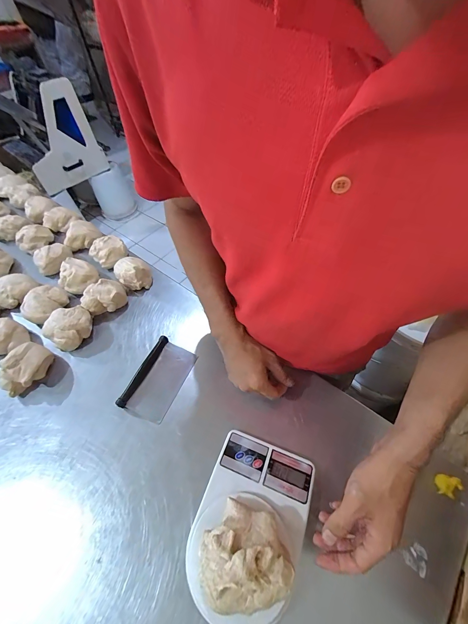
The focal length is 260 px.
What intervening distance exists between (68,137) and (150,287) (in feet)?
5.029

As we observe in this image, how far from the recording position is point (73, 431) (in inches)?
18.95

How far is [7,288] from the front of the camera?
0.634 m

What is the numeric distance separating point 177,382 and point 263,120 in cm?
46.8

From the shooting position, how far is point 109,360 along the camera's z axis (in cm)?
57.0

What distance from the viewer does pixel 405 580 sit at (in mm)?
360

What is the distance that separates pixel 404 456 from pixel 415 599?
23.0 centimetres

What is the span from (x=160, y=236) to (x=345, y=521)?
2.003 meters

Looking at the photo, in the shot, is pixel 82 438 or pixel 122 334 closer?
pixel 82 438

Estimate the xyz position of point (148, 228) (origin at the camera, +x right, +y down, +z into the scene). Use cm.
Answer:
(-66.6, -64.8, 201.8)

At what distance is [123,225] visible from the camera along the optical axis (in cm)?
200.8

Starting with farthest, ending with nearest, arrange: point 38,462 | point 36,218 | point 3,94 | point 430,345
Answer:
point 3,94 → point 36,218 → point 38,462 → point 430,345

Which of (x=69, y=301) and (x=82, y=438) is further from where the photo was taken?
(x=69, y=301)

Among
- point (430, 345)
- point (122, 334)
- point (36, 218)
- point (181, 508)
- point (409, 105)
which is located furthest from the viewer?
point (36, 218)

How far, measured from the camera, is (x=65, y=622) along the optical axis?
1.129 ft

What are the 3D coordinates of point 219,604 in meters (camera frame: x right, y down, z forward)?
(-0.016, 0.333, 0.296)

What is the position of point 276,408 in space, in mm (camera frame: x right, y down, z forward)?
(81, 184, 496)

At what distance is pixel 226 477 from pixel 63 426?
0.320 meters

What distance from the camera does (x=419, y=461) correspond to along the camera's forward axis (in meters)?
0.293

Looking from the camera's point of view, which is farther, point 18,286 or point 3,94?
point 3,94

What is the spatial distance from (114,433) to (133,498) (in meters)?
0.114

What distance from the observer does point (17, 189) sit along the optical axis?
860 millimetres

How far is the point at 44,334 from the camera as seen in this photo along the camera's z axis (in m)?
0.568
